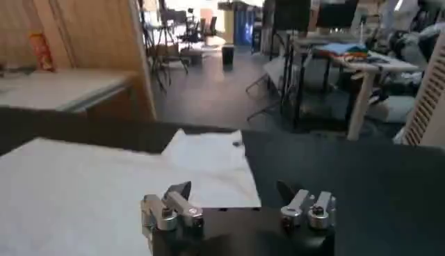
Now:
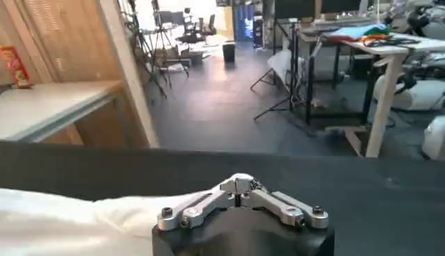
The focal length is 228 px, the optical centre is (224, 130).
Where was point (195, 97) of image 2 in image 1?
[193, 94]
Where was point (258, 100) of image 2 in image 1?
[252, 102]
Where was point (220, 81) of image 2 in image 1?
[218, 81]
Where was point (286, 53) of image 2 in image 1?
[281, 61]
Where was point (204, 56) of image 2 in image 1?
[203, 56]
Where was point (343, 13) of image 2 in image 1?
[336, 29]
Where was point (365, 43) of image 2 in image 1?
[345, 59]
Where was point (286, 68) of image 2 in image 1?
[280, 74]
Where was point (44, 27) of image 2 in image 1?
[69, 17]
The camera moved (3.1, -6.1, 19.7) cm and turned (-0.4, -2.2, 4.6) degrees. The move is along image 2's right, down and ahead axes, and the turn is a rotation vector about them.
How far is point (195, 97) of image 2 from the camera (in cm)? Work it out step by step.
In image 1: (193, 94)
Lens distortion: small
Without the rotation = (193, 94) rotated by (0.4, 2.2, -4.6) degrees = (199, 95)
Parallax in x = 199 - 195 = 4 px, too small to triangulate
Depth ≈ 340.7 cm
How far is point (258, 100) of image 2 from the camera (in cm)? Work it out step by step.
In image 1: (252, 102)
Lens distortion: small
Without the rotation = (252, 102) rotated by (0.4, 2.2, -4.6) degrees = (259, 98)
Parallax in y = 98 - 100 = -2 px, too small to triangulate
Depth ≈ 300.5 cm
